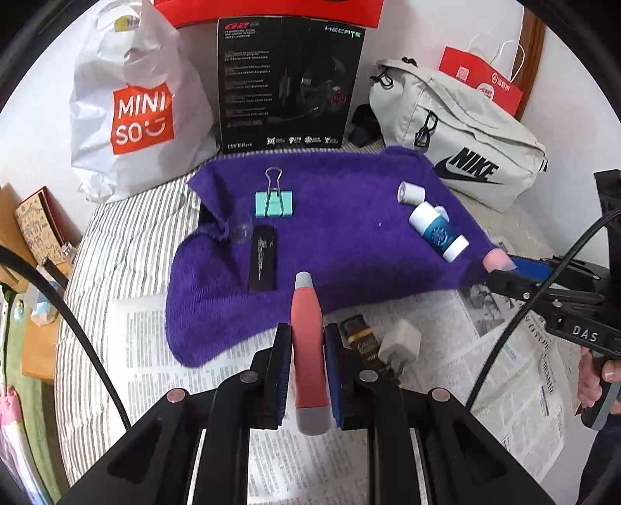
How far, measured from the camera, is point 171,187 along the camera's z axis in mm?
292

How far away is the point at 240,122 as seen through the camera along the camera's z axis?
0.31 m

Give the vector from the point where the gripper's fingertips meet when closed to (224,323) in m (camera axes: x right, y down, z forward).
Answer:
(-0.060, 0.005, 0.036)

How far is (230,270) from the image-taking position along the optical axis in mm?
206

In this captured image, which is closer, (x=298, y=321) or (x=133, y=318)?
(x=298, y=321)

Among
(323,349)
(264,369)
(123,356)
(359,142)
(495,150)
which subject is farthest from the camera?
(359,142)

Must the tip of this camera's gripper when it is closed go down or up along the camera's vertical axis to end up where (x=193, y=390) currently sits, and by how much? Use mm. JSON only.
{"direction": "down", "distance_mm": 60}

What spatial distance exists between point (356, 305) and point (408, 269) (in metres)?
0.08

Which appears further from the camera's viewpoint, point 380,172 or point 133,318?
point 380,172

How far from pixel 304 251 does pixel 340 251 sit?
0.125 ft

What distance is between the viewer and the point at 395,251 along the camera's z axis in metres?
0.25

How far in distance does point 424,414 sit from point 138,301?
23.8 centimetres

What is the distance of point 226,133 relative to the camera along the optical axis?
12.39 inches

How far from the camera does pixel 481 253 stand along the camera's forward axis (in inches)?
9.33

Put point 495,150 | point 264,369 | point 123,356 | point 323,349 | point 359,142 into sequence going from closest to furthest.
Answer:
point 264,369 < point 323,349 < point 123,356 < point 495,150 < point 359,142

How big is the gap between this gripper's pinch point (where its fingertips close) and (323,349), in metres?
0.02

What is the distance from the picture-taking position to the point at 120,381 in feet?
0.47

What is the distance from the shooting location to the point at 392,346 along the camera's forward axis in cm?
16.7

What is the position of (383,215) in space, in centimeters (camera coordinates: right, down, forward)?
(9.7, -6.9, 28.5)

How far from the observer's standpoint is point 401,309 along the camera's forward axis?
21.6 cm

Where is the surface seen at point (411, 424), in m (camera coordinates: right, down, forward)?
(0.036, 0.053, 0.064)

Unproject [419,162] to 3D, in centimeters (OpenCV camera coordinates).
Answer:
(18.1, -17.2, 32.4)

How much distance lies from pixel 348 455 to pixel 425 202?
276 mm

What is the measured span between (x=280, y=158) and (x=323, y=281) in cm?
17.7

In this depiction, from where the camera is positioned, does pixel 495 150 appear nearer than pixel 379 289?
No

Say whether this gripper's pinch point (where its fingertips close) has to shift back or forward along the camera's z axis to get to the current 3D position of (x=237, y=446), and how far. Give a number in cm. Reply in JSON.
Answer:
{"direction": "back", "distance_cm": 8.2}

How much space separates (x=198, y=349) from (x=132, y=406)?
86 mm
